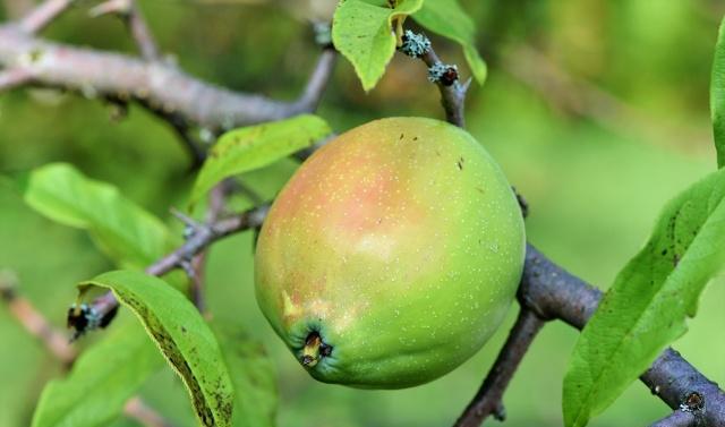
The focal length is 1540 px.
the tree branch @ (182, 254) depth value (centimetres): 39.9
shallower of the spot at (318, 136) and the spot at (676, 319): spot at (676, 319)
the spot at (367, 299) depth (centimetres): 34.3
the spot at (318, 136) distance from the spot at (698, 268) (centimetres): 12.3
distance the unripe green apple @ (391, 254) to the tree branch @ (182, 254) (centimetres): 7.7
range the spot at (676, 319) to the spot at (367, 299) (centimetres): 7.0
